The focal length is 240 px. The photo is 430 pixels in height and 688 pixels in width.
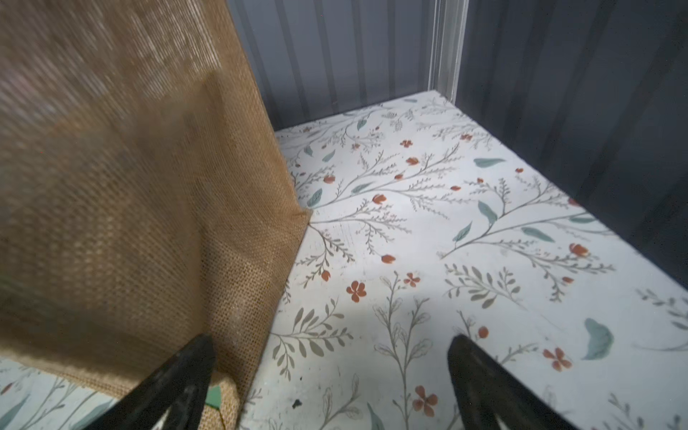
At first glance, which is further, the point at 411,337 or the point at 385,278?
the point at 385,278

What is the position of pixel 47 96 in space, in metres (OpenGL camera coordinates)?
(-0.089, 0.033, -0.075)

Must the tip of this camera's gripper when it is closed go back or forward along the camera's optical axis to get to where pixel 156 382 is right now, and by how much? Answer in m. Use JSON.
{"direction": "back", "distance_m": 0.026}

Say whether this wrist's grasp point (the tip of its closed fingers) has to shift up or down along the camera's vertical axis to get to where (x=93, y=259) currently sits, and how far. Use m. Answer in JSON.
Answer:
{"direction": "up", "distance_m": 0.034}

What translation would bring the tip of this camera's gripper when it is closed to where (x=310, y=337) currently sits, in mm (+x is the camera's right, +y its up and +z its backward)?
(-18, -38, -88)

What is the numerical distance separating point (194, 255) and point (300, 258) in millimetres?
105

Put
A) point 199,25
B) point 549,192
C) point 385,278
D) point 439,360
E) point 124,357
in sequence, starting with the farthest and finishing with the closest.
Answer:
point 549,192 → point 385,278 → point 439,360 → point 199,25 → point 124,357

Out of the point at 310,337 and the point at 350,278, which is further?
the point at 350,278

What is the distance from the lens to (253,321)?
0.175 m

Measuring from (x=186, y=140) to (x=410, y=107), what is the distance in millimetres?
362

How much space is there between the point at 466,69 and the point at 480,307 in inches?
14.88

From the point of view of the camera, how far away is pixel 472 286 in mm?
186

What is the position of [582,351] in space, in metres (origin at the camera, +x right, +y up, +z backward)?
(0.153, -0.080, -0.148)

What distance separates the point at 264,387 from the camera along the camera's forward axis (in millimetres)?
166

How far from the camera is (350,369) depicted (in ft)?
0.535

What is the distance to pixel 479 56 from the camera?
370 mm

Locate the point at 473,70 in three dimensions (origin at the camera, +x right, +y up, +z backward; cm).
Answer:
(22.6, 21.1, -38.6)

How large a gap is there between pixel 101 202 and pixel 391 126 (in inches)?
13.83

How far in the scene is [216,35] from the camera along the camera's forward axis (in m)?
0.137

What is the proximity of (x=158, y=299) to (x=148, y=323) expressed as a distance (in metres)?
0.010

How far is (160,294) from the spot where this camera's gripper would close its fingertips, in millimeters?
87

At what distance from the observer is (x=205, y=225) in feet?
0.513

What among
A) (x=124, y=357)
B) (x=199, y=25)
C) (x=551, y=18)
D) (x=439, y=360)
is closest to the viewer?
(x=124, y=357)

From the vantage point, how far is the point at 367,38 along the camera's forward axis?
387 mm

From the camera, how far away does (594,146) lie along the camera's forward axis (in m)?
0.247

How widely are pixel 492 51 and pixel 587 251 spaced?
0.969 ft
